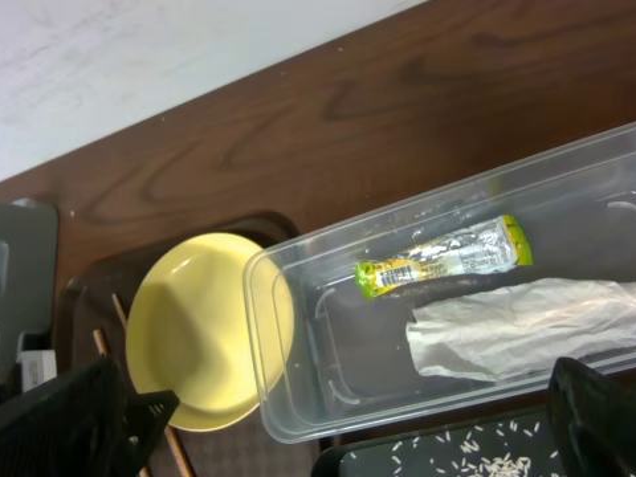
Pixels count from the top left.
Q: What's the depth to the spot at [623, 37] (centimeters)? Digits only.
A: 37.0
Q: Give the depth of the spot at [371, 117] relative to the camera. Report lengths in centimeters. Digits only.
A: 43.8
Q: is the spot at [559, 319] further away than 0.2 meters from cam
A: Yep.
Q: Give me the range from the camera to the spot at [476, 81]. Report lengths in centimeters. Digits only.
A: 40.7
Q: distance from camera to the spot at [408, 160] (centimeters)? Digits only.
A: 41.0
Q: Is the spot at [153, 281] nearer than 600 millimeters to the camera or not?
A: Yep.
